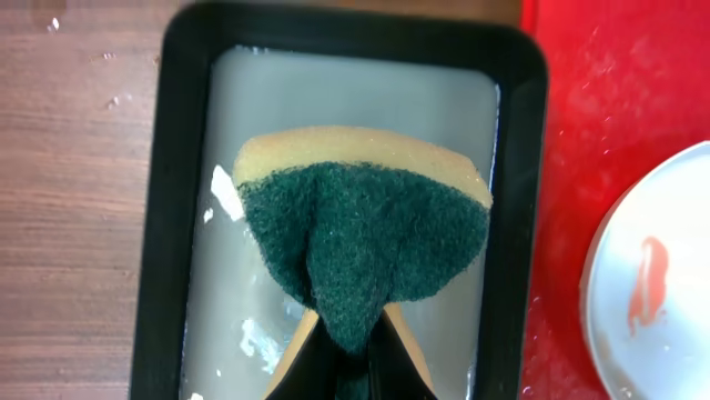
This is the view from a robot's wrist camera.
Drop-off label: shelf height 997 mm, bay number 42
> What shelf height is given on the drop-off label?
The shelf height is given as 997 mm.
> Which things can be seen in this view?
There is a sponge, a dark-rimmed tray, a white dish with a reddish smear, a red surface, a brown wood-look surface and a gripper.
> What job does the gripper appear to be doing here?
Cleaning with a sponge
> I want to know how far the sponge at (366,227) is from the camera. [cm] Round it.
Around 7 cm
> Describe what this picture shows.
A dark gripper pinches a green and yellow sponge over a black-rimmed tray with a grey inside, next to a red area holding a white dish with a reddish smear.
